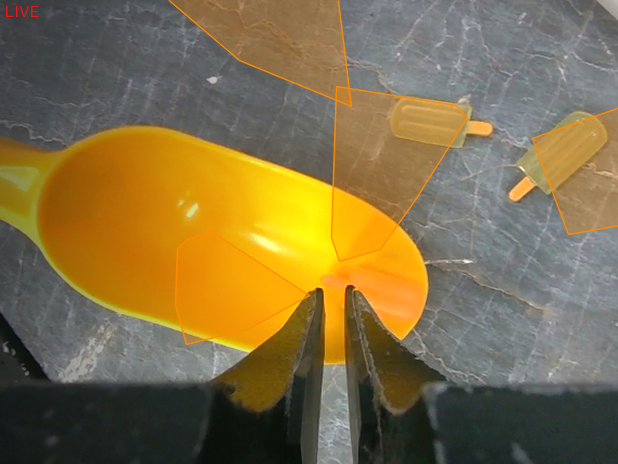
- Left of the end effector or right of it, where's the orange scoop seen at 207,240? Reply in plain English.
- Easy: left.
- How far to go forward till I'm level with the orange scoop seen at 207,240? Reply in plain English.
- 1.5 centimetres ahead.
